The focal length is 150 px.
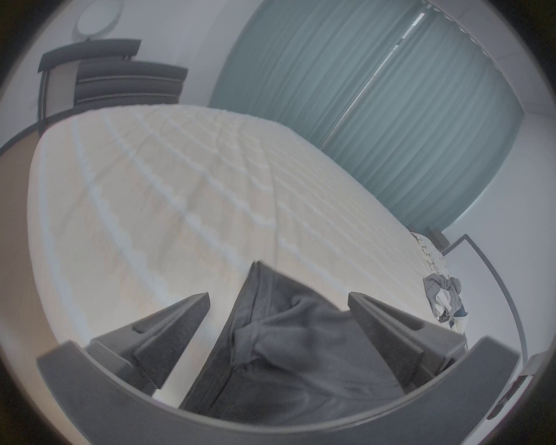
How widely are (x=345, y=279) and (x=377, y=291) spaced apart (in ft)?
0.35

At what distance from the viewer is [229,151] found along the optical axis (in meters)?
0.33

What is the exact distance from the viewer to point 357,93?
1036mm

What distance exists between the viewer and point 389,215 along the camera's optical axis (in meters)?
0.95

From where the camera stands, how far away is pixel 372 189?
4.667 ft

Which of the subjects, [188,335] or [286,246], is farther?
[286,246]

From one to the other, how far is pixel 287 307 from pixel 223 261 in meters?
0.09

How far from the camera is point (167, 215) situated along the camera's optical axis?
5.90 inches

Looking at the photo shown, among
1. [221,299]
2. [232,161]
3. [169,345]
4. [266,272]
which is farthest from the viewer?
[232,161]

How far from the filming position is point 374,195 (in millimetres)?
1440

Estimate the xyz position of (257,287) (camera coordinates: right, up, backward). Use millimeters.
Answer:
(-21, -68, -151)

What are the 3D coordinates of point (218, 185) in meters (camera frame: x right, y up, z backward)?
(-0.095, 0.060, -0.228)

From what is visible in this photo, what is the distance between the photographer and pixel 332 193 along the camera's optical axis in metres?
0.50

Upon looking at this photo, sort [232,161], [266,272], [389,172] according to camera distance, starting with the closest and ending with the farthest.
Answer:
[266,272], [232,161], [389,172]

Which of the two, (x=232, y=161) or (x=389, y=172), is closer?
(x=232, y=161)

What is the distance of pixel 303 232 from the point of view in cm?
26.3

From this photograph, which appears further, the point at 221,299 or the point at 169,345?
the point at 221,299

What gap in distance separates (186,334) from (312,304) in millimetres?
137

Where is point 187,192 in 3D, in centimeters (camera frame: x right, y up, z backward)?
(-12.3, 4.2, -18.5)

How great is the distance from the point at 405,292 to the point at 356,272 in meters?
0.24

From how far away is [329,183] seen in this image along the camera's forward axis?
0.56m

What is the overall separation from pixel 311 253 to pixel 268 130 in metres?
0.68

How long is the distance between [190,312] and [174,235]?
0.10 m
